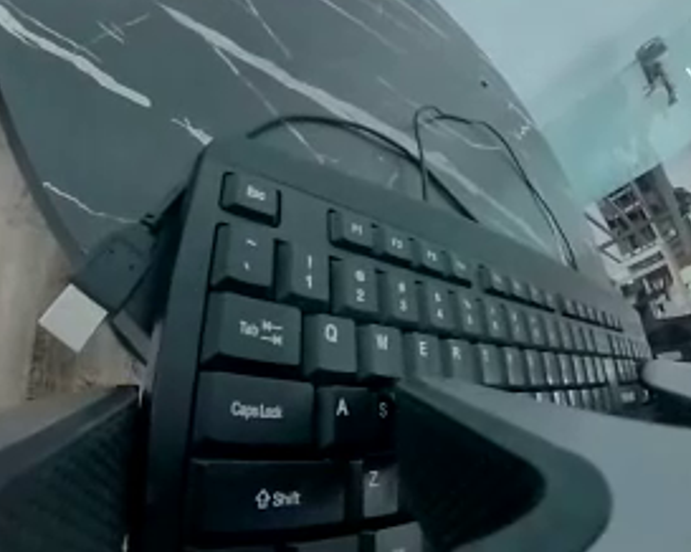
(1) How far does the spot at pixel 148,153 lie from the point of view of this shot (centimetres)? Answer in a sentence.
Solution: The camera sees the spot at pixel 148,153 at a depth of 11.0 centimeters.
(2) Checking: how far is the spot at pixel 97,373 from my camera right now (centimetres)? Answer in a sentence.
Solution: The spot at pixel 97,373 is at a depth of 64.2 centimeters.
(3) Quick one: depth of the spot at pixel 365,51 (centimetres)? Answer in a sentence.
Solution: The spot at pixel 365,51 sits 26.6 centimeters from the camera.
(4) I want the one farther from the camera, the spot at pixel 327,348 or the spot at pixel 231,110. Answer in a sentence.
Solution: Between the spot at pixel 327,348 and the spot at pixel 231,110, the one lying at greater depth is the spot at pixel 231,110.
